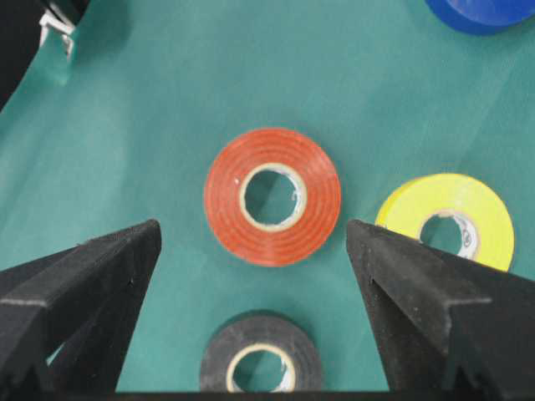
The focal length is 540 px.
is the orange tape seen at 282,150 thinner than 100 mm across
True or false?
True
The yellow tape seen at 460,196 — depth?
295 mm
